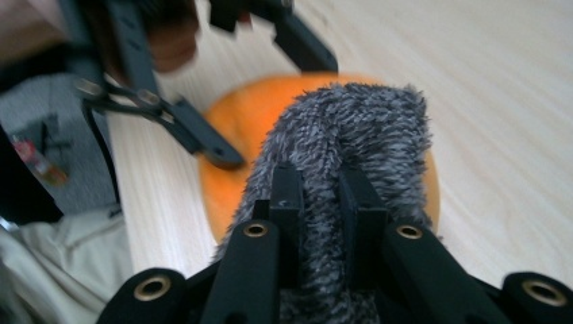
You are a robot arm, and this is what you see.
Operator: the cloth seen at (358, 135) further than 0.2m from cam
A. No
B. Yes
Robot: A. No
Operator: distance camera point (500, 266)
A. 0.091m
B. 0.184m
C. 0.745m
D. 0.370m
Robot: B. 0.184m
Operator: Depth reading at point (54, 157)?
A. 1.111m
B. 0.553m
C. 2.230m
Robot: A. 1.111m
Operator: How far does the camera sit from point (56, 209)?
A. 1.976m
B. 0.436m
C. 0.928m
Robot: B. 0.436m
